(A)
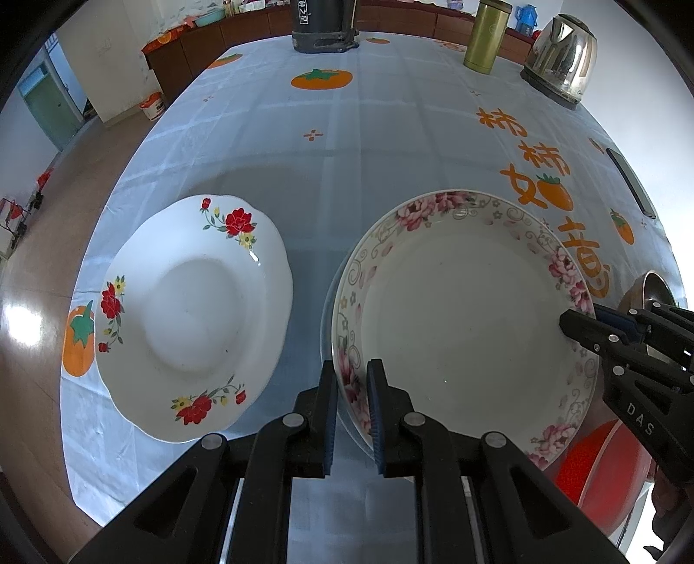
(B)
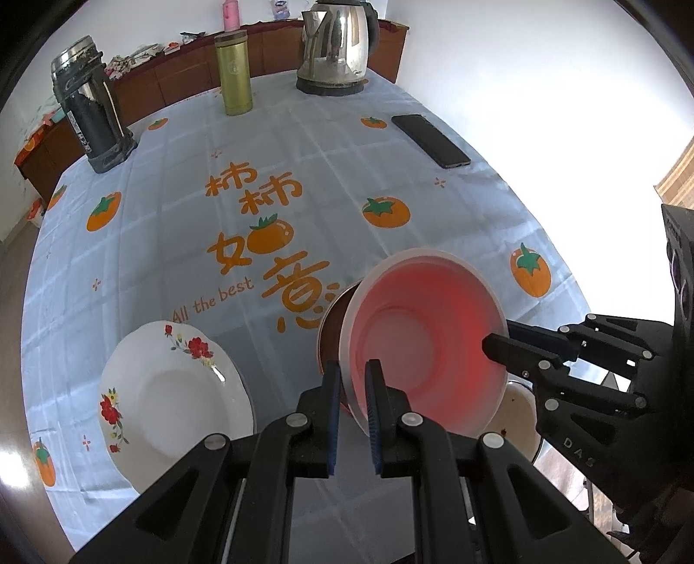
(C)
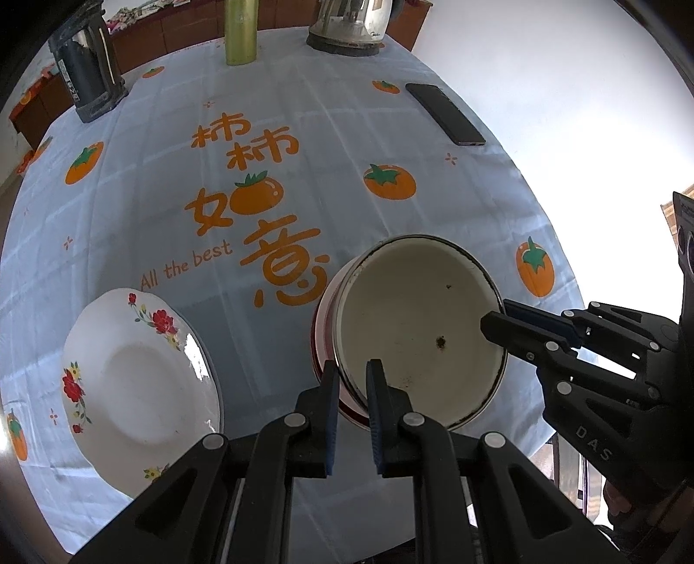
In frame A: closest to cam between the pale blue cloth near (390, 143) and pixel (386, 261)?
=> pixel (386, 261)
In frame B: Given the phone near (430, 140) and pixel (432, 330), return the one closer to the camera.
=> pixel (432, 330)
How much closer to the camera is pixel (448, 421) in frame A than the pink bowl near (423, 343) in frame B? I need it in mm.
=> 47
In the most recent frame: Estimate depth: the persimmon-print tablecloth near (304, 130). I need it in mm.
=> 279
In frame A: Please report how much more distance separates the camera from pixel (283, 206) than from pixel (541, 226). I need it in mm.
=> 65
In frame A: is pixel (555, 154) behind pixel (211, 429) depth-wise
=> yes
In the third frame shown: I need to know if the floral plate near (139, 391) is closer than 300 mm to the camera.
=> yes
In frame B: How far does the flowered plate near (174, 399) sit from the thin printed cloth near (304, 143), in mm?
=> 395
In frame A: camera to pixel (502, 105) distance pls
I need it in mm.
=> 278
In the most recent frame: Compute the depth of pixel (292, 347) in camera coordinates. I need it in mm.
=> 217
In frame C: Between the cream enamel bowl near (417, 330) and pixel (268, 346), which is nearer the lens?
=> cream enamel bowl near (417, 330)
